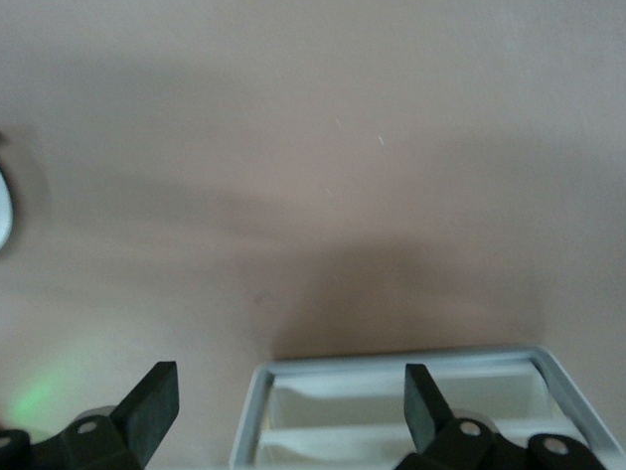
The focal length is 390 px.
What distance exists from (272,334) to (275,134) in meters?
0.198

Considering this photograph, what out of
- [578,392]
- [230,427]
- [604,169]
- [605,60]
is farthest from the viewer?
[230,427]

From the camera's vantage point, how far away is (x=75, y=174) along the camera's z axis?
334 mm

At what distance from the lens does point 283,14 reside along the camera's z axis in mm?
269

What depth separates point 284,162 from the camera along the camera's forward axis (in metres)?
0.313

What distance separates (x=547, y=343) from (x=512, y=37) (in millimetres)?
275

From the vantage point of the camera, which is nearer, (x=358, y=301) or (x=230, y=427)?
(x=358, y=301)

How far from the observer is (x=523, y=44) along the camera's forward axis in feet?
0.860

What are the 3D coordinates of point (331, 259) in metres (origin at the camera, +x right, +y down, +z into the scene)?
(0.016, 0.022, 0.347)

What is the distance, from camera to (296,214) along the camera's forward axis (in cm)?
33.1

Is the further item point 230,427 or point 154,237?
point 230,427

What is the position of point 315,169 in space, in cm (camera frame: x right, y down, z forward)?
(0.2, -5.3, 31.3)

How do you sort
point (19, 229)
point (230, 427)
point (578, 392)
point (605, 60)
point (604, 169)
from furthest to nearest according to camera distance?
point (230, 427), point (19, 229), point (578, 392), point (604, 169), point (605, 60)

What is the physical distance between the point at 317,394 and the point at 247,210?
0.640ft

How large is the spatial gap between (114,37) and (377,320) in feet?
1.052

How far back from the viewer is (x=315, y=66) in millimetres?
280

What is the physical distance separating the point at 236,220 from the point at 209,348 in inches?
6.07

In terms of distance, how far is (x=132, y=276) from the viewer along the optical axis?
1.228ft

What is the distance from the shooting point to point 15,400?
469mm

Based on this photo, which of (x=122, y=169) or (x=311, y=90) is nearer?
(x=311, y=90)

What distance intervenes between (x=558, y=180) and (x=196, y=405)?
0.432m

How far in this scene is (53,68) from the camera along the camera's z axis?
29.8cm

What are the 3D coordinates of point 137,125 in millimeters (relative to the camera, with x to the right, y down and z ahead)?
(-142, -88, 311)
